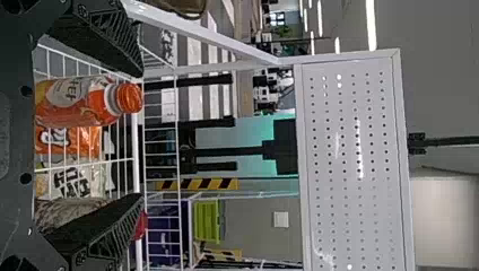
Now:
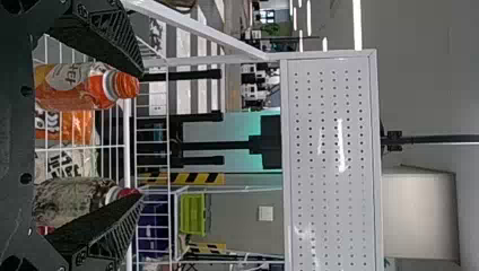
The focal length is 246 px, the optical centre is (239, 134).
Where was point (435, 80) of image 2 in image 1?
[458, 77]
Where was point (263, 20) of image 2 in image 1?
[273, 23]
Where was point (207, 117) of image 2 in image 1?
[219, 123]
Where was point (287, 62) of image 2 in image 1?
[301, 67]
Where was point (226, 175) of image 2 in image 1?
[239, 181]
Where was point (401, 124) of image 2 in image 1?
[422, 124]
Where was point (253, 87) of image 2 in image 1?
[265, 90]
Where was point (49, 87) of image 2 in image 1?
[49, 104]
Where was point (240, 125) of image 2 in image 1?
[252, 130]
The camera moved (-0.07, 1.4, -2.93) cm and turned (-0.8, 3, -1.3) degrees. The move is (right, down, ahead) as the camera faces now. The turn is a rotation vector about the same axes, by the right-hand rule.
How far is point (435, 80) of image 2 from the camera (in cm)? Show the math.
In image 1: (458, 77)
Lens distortion: small
Corrected for the turn = (458, 77) rotated by (0.8, -3, 1.3) degrees = (438, 81)
Parallax in x = 438 - 435 = 3 px, too small to triangulate
Depth by eye ~ 215.3 cm
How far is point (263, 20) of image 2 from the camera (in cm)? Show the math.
In image 1: (273, 23)
Lens distortion: small
Corrected for the turn = (273, 23) rotated by (0.8, -3, 1.3) degrees = (263, 20)
Parallax in x = 263 - 263 = 0 px, too small to triangulate
Depth by eye ~ 951.3 cm
